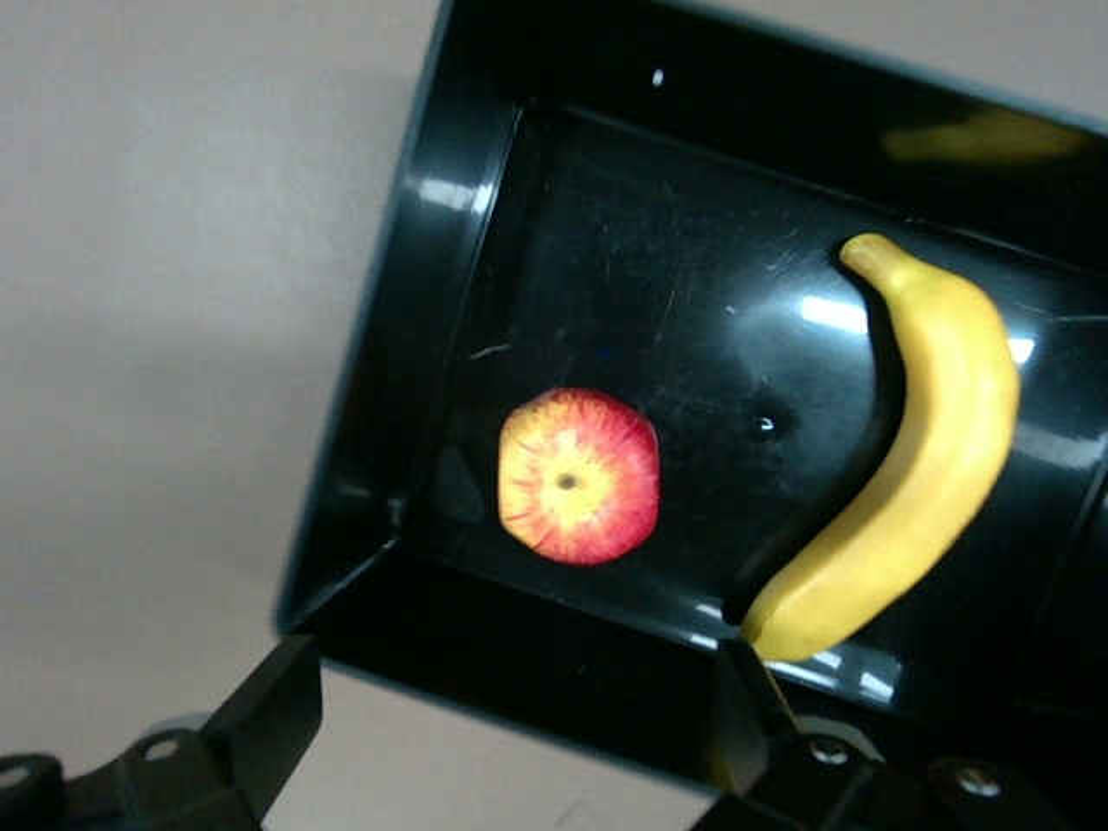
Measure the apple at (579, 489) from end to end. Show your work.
Physical span ≈ 6.7 cm
Opposite edges: (579, 388), (579, 563)
Span in pixels = 563 - 388 = 175 px
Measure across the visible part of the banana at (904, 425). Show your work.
Physical span ≈ 15.6 cm
Opposite edges: (848, 636), (946, 273)
Span in pixels = √((946 - 848)² + (636 - 273)²) = 376 px
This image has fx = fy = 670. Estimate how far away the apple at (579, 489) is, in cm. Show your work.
Distance = focal length · physical span / span in pixels = 670 · 6.7 / 175 = 25.7 cm
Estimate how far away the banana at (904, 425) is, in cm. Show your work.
Distance = focal length · physical span / span in pixels = 670 · 15.6 / 376 = 27.8 cm
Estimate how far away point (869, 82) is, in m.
0.207
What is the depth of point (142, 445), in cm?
33.6
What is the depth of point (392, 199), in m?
0.216
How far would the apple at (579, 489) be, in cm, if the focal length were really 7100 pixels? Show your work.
Distance = focal length · physical span / span in pixels = 7100 · 6.7 / 175 = 271.8 cm
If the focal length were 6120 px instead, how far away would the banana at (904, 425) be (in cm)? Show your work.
Distance = focal length · physical span / span in pixels = 6120 · 15.6 / 376 = 253.9 cm
